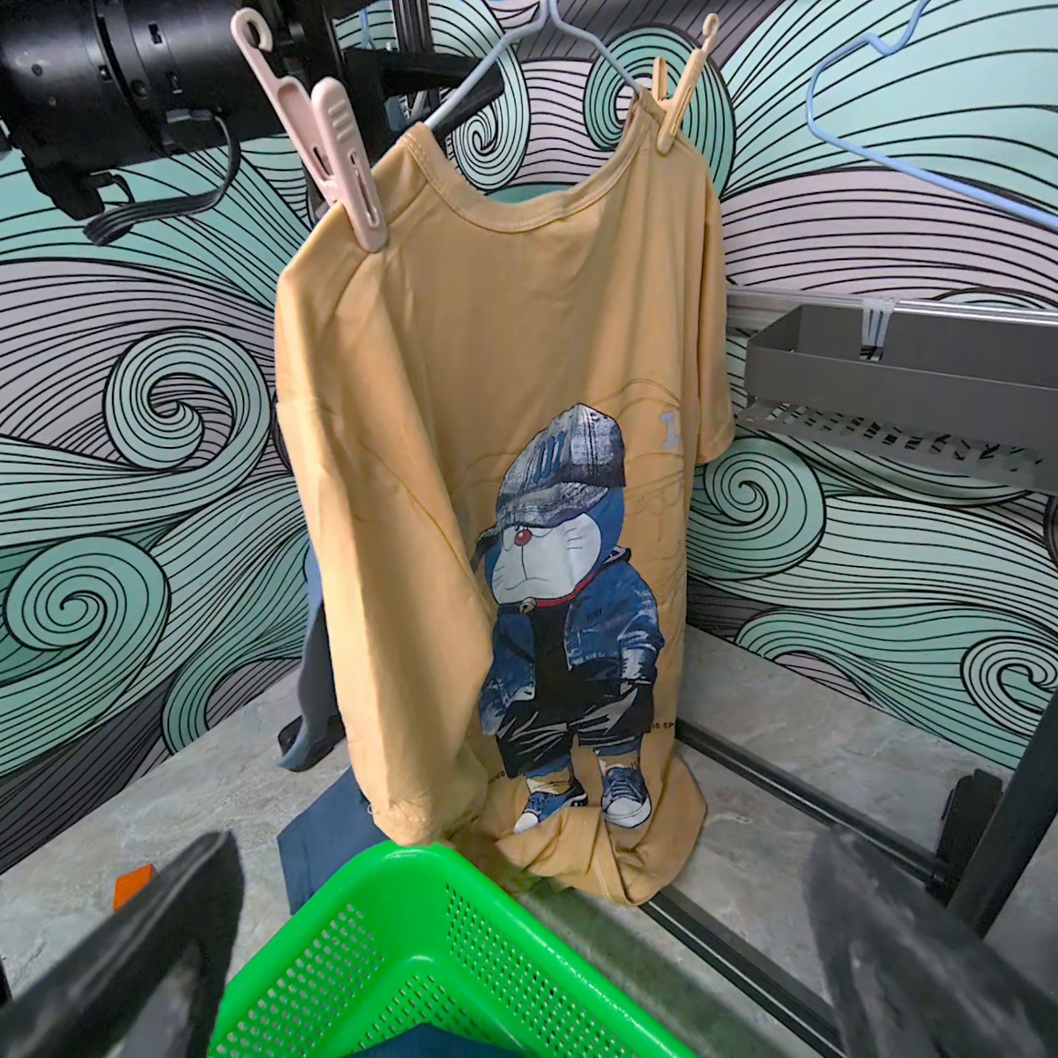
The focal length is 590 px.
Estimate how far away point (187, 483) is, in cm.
68.0
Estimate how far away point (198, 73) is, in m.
0.229
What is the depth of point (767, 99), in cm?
50.5
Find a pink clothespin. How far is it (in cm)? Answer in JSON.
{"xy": [339, 157], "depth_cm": 24.5}
